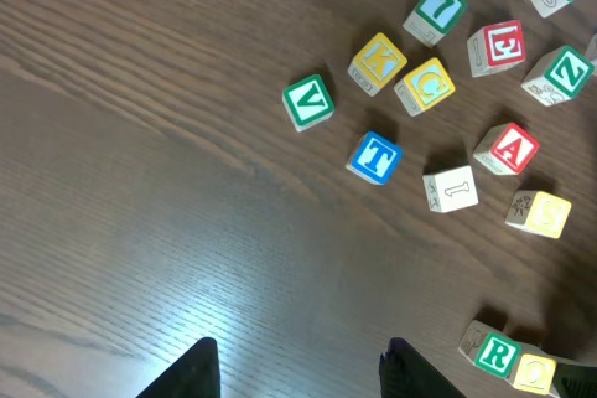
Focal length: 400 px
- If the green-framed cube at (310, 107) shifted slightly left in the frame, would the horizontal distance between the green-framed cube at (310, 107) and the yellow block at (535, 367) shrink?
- no
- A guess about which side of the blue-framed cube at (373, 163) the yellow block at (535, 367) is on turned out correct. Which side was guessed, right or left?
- right
